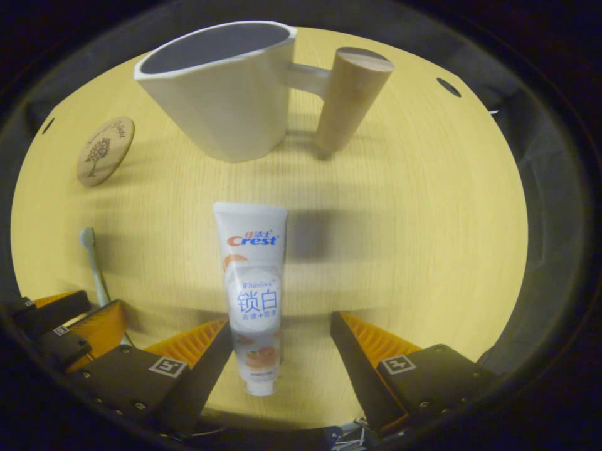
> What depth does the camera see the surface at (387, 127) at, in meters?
0.121m
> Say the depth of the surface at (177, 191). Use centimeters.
10.2cm
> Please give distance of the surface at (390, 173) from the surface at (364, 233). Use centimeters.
4.9cm
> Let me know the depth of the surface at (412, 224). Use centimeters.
11.9cm
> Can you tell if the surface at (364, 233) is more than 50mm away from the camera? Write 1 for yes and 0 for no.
1
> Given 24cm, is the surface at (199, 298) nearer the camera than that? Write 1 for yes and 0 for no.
1
